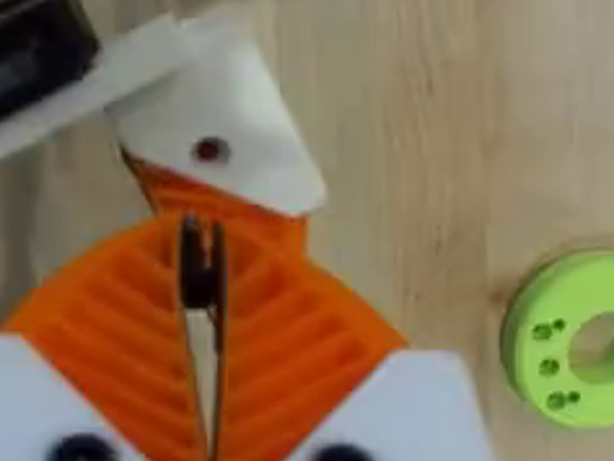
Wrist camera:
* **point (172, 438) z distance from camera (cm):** 15.3
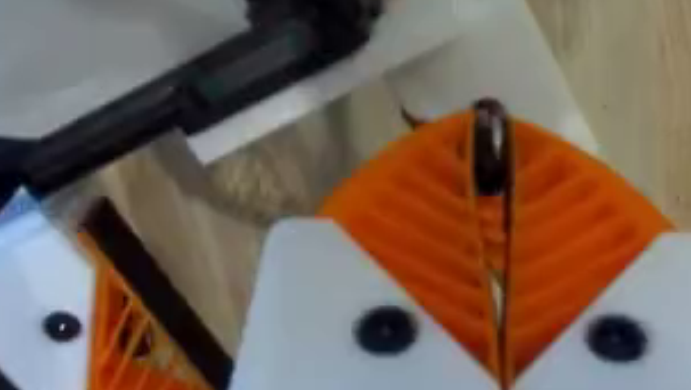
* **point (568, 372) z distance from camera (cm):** 12.8
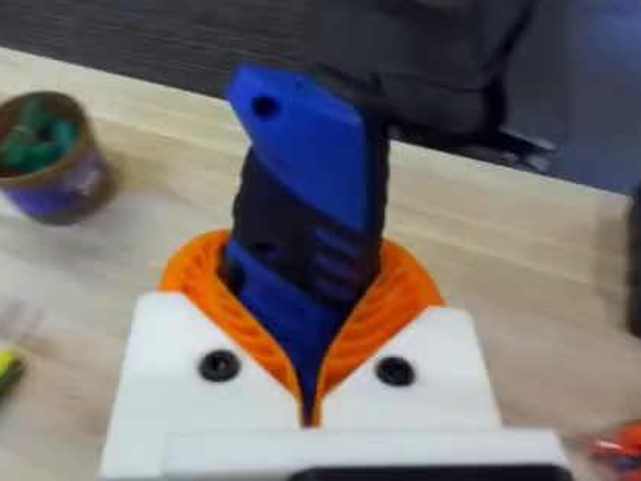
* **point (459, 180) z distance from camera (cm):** 69.4
